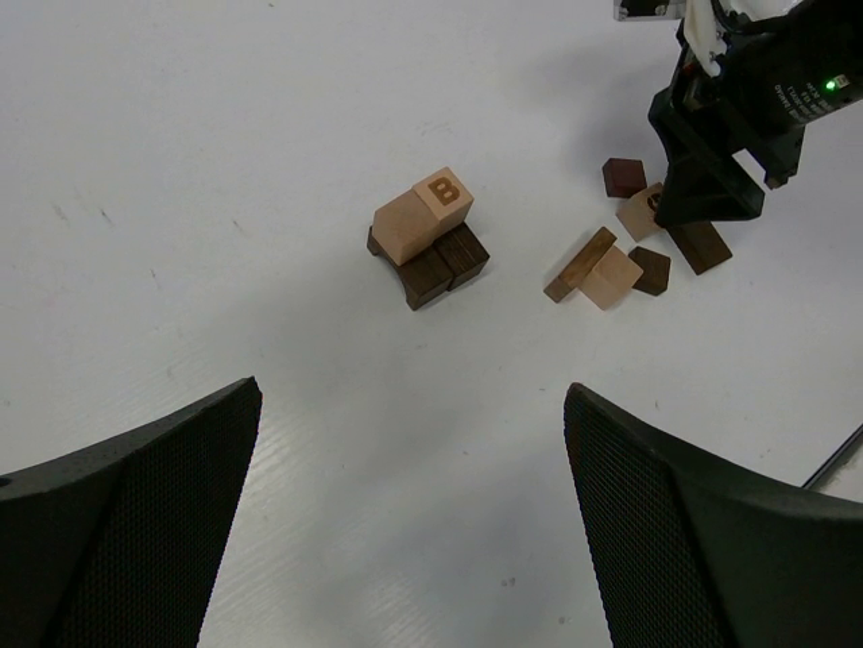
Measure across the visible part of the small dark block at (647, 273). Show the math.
Physical span ≈ 3.4 cm
Edge pixels: (646, 293), (650, 250)
Span in the image = sqrt((650 - 646)^2 + (293 - 250)^2) = 43 px
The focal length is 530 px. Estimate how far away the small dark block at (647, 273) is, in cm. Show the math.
Distance = focal length * physical span / span in the image = 530 * 3.4 / 43 = 41.9 cm
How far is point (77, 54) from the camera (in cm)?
39.1
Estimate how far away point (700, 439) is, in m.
0.383
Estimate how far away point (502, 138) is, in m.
0.435
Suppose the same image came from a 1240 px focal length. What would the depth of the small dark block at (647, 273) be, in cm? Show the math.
Distance = focal length * physical span / span in the image = 1240 * 3.4 / 43 = 98.0 cm
